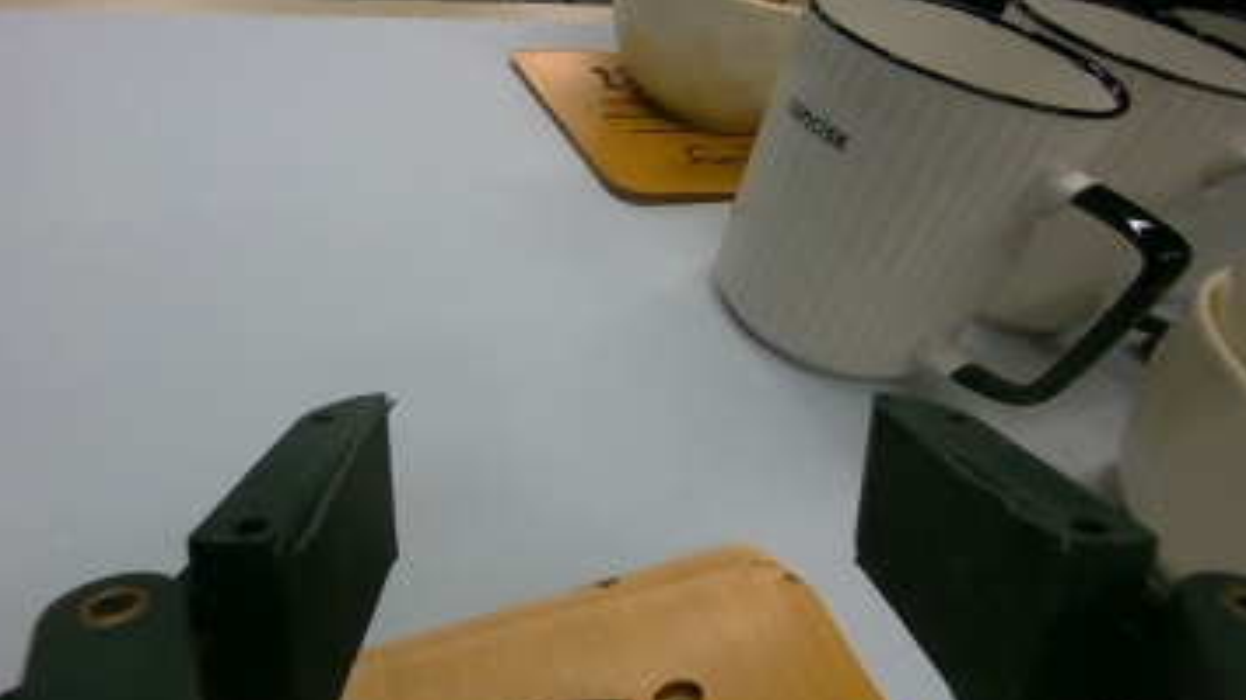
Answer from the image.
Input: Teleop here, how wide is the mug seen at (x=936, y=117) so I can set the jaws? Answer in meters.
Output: 0.113 m
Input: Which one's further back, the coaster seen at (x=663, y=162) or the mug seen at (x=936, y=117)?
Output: the coaster
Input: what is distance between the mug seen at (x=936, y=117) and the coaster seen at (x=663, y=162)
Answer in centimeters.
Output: 15.1 cm
